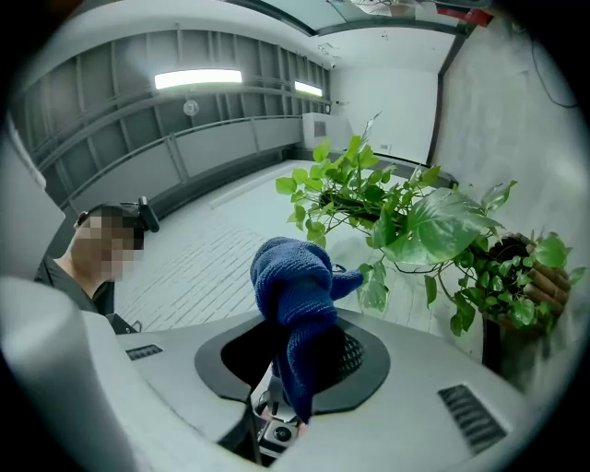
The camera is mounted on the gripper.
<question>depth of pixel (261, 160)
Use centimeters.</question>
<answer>275.5</answer>
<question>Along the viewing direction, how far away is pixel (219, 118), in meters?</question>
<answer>1.739</answer>
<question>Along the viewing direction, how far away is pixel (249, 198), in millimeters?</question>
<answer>1713</answer>
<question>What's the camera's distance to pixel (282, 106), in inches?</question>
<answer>98.8</answer>
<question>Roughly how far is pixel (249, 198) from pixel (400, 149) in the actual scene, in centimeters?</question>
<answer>450.8</answer>
